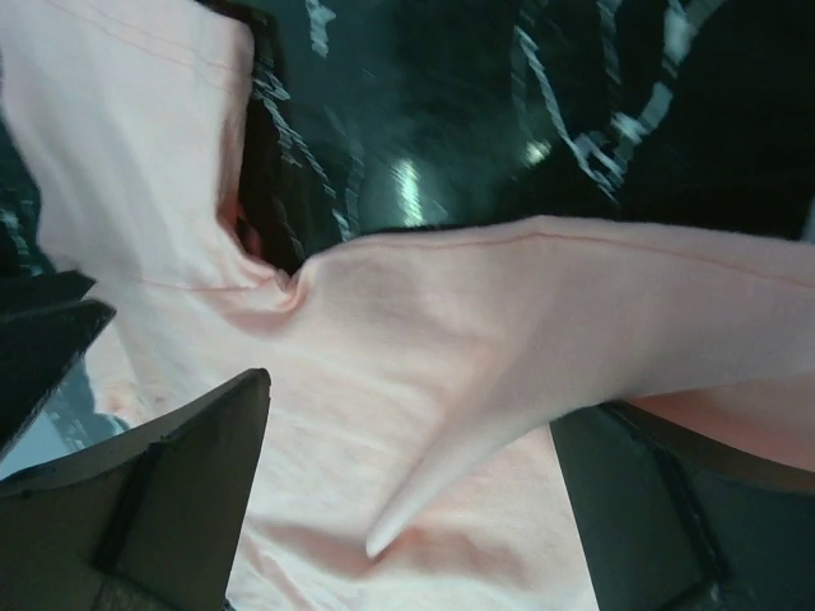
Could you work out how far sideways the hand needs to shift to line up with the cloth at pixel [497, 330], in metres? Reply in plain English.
Centering the tool tip on the cloth at pixel [497, 330] calls for a sideways translation of 0.026 m right.
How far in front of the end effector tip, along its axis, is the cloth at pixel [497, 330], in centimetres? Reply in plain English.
Projected onto the approach axis, the distance from the fingertips to the cloth at pixel [497, 330] comes to 0.8 cm.
